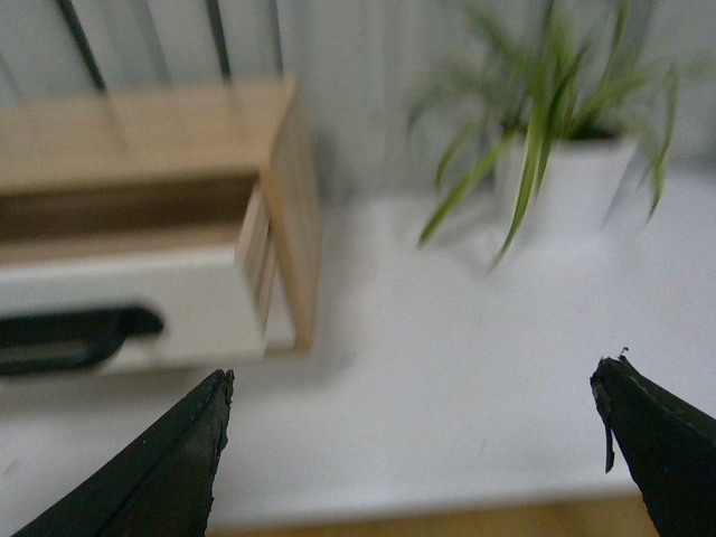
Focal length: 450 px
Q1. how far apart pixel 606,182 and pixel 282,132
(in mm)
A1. 372

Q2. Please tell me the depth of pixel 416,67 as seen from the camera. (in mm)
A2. 574

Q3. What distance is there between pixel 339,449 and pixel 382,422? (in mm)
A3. 42

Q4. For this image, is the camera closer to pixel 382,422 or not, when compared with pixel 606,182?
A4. Yes

